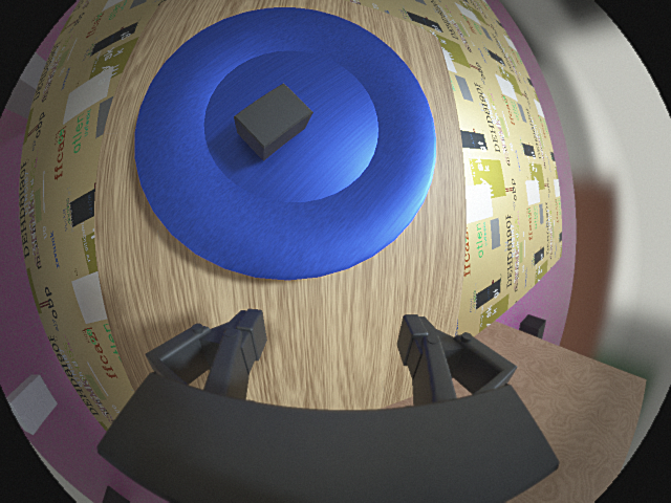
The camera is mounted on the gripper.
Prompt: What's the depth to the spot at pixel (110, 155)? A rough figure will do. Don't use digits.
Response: four inches

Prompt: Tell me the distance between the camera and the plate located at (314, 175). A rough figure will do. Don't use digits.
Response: six inches

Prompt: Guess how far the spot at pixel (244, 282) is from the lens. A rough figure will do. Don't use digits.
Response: six inches

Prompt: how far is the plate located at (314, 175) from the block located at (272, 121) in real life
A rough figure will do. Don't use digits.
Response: two inches

